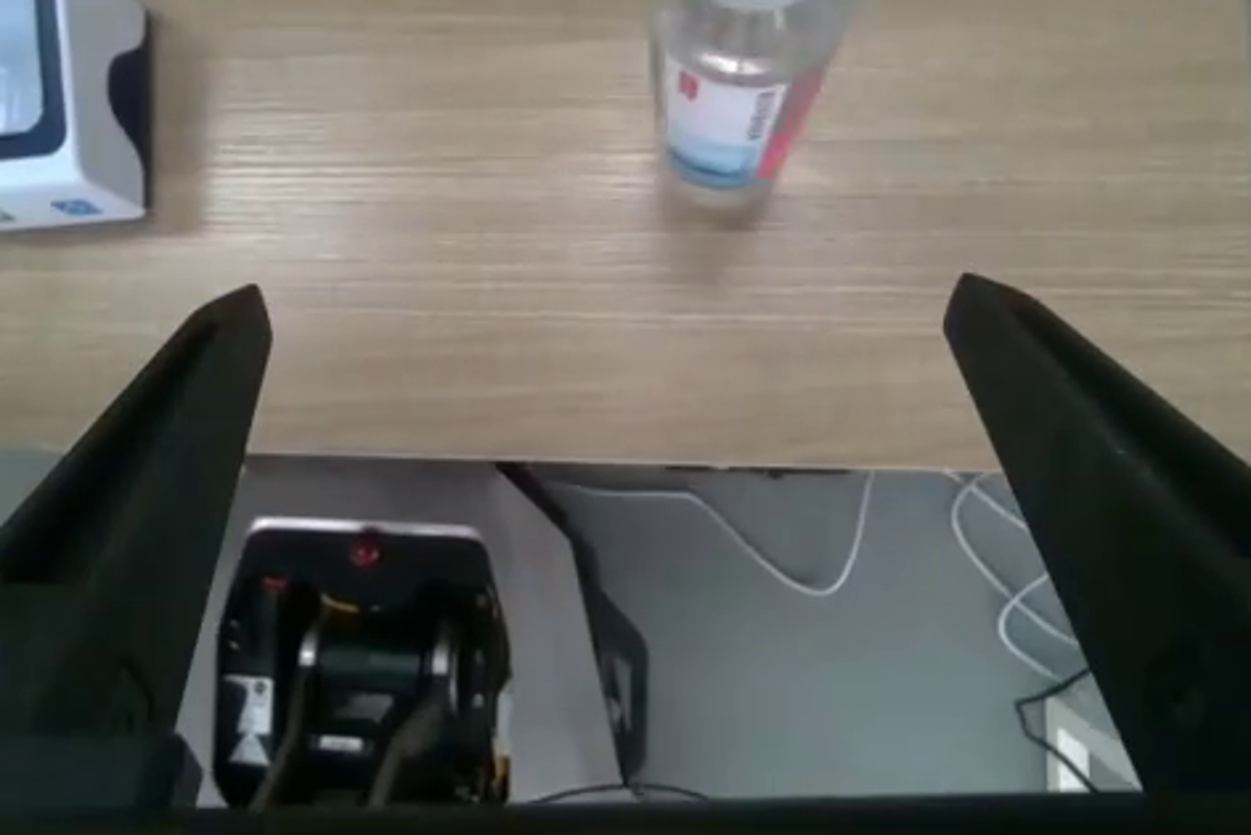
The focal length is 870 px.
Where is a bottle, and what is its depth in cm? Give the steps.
Location: (746, 30)
Edges: (653, 46), (836, 46)
Size in pixels = 836 − 653 = 183 px
Physical size ≈ 4.9 cm
Distance from the camera = focal length × physical size ÷ size in pixels = 870 × 4.9 ÷ 183 = 23.3 cm
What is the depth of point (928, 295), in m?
0.376
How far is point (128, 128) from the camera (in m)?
0.408
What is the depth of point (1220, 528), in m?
0.078
